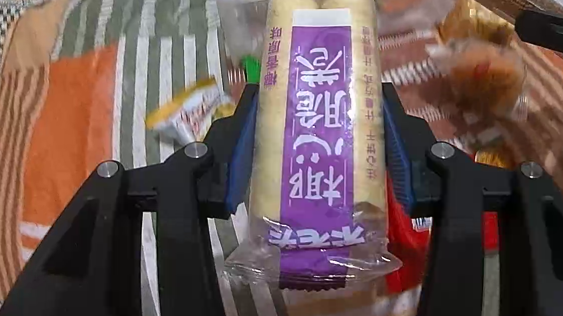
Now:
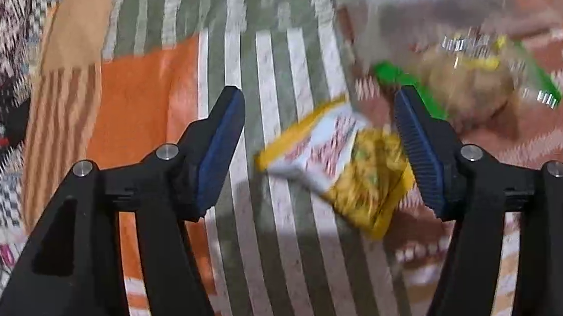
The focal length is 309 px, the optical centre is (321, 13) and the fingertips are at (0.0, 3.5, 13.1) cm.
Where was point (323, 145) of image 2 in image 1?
[191, 110]
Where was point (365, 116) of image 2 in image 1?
[230, 95]
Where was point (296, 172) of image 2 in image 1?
[171, 129]
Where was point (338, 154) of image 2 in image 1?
[203, 118]
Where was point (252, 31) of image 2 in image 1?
[158, 36]
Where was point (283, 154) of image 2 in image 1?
[163, 117]
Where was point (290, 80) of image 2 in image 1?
[182, 70]
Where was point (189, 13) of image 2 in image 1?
[115, 23]
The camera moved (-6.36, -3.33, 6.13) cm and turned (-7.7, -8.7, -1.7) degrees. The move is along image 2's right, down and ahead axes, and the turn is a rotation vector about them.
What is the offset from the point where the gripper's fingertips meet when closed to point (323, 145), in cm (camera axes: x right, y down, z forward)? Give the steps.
Match in image 1: (191, 110)
Lens distortion: noticeable, but triangulation still works here
Corrected for the turn = (191, 110) rotated by (7.7, 8.7, 1.7) degrees = (244, 59)
Disparity in y = 59 - 145 = -86 px
Pixels from centre = 59 - 13 = 46 px
Depth = (focal length × move down - pixels from centre × move ahead) / disparity = (309 × (-3.33) - 46 × 6.13) / (-86) = (-1028.97 - 281.98) / (-86) = -1310.95 / (-86) = 15.2 cm
Right of the camera ≈ 0.1 cm
Down from the camera ≈ 7.0 cm
From the fingertips = (right, down, depth) - fingertips = (0.1, 7.0, 15.2) - (0.0, 3.5, 13.1) = (0.1, 3.5, 2.1) cm
Between the fingers? no
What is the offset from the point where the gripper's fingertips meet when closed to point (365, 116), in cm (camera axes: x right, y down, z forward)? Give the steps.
Match in image 1: (230, 95)
Lens distortion: too large to triangulate
Estimated depth ≈ 18.5 cm
Right of the camera ≈ 2.8 cm
Down from the camera ≈ 6.4 cm
From the fingertips = (right, down, depth) - fingertips = (2.8, 6.4, 18.5) - (0.0, 3.5, 13.1) = (2.8, 2.9, 5.4) cm
Between the fingers? no
